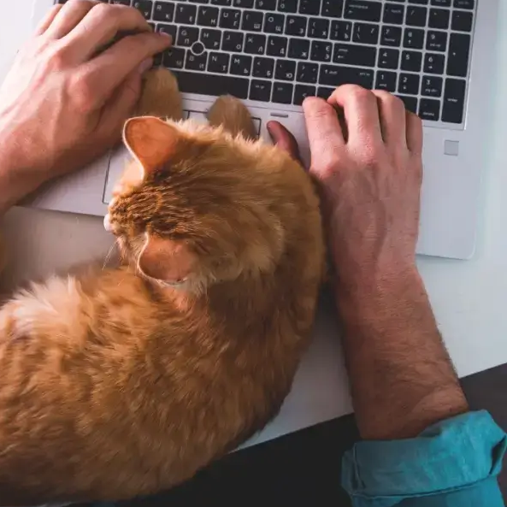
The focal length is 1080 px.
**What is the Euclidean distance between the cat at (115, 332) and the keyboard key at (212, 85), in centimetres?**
21.8

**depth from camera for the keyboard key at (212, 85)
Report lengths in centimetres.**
89.6

